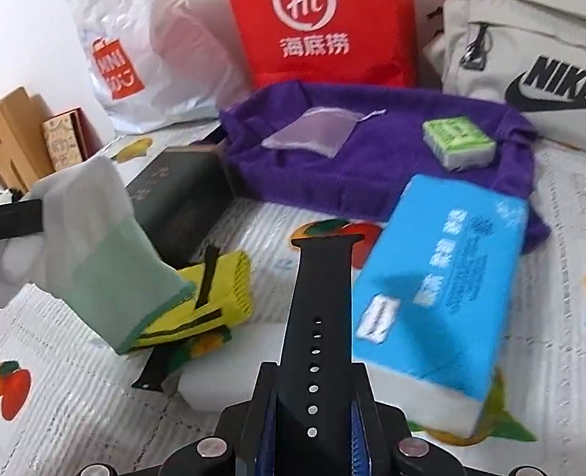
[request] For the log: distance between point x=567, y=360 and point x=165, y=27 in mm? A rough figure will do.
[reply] Approximately 572 millimetres.
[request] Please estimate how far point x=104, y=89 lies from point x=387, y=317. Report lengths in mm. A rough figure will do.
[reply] Approximately 575 millimetres.
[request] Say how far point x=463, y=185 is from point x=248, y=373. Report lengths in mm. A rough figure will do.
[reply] Approximately 188 millimetres.
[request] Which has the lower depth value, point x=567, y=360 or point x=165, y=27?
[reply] Point x=567, y=360.
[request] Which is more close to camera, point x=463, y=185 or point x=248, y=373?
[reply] Point x=248, y=373.
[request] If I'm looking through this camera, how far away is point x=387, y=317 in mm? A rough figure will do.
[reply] Approximately 185 millimetres.
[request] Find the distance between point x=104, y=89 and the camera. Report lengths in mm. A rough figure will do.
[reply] Approximately 538 millimetres.
